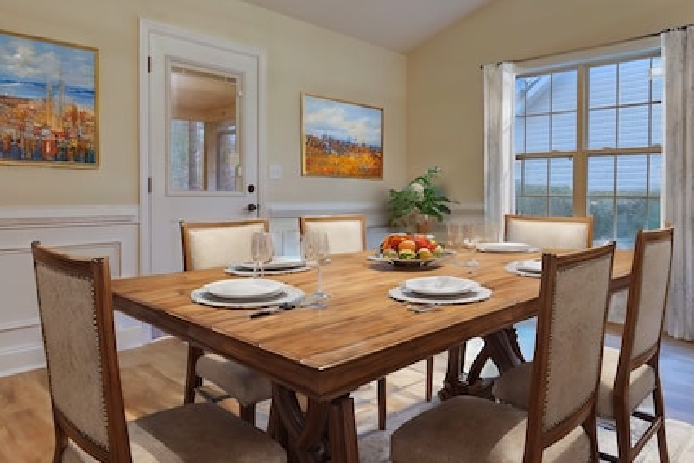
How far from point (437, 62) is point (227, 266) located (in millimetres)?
3490

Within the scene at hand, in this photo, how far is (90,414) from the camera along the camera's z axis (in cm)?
127

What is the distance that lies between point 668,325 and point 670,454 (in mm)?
1701

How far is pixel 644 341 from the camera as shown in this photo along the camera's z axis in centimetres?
162

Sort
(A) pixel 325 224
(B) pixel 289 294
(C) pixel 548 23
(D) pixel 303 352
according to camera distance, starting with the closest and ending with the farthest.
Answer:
(D) pixel 303 352, (B) pixel 289 294, (A) pixel 325 224, (C) pixel 548 23

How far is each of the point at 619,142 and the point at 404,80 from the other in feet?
7.21

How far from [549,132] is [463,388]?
2.71m

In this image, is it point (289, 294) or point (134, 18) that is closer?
point (289, 294)

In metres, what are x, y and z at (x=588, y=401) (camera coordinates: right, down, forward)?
(0.65, 0.46, 1.37)

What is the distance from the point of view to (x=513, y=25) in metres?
4.26

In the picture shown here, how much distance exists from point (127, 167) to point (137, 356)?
1.19 m

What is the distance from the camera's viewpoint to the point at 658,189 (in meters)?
3.62

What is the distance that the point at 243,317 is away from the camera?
1.40 m

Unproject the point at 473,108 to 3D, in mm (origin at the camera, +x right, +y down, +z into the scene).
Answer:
(1160, -1126, 4618)

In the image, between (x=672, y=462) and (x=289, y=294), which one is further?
(x=672, y=462)

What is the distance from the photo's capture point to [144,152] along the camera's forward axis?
3.57 meters

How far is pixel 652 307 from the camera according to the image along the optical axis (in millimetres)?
1633

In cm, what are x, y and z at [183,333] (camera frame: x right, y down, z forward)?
(-41, 26, 141)

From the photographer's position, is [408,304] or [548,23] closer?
[408,304]

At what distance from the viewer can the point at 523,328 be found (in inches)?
150

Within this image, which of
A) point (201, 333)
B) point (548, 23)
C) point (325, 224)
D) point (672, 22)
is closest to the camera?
point (201, 333)

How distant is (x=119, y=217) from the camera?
3.51 metres

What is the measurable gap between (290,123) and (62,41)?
163 cm
